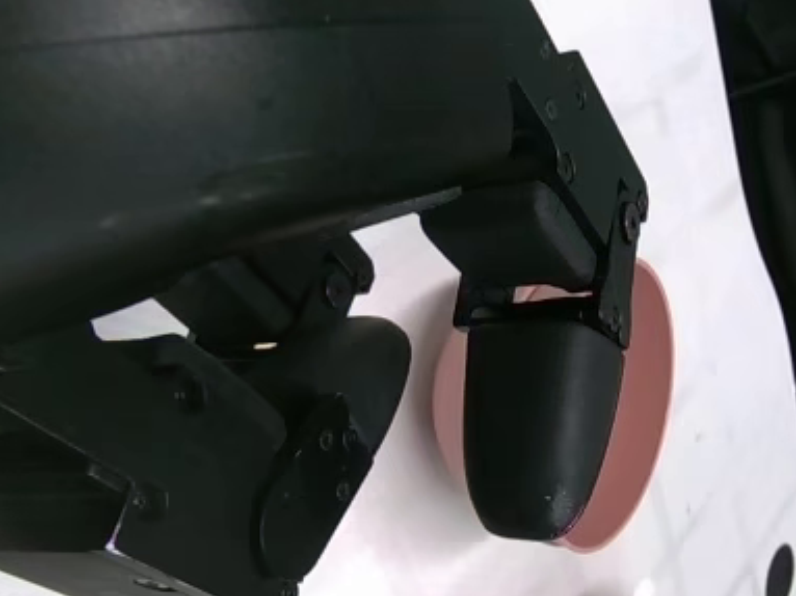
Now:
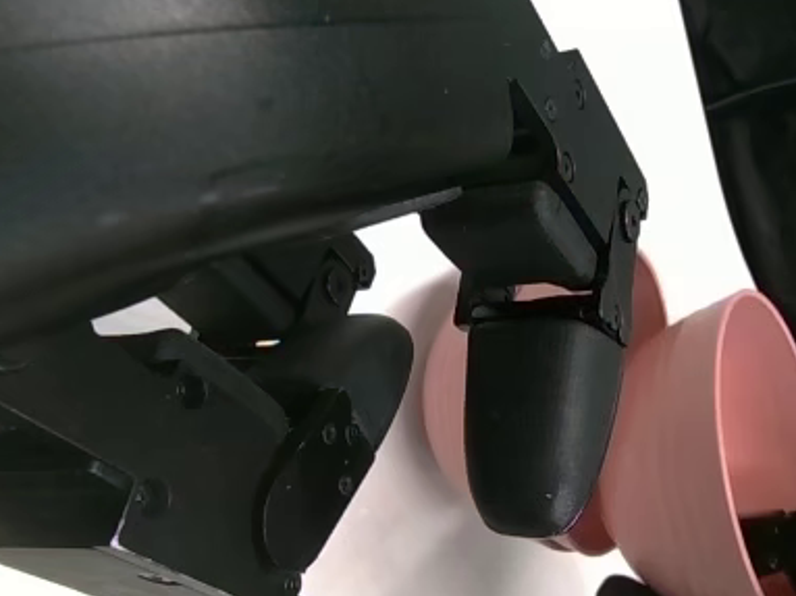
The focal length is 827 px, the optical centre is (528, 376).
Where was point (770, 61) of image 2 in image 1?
out of view
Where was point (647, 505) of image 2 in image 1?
moved
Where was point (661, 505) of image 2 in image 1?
moved
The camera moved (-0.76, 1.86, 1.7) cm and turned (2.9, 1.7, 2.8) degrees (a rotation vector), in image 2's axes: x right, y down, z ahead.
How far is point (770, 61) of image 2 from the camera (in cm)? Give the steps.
Same point in image 1: out of view, so can't triangulate
Estimated depth ~ 84.2 cm
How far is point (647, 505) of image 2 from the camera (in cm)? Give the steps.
Same point in image 1: it moved, so can't triangulate
Estimated depth ~ 26.3 cm
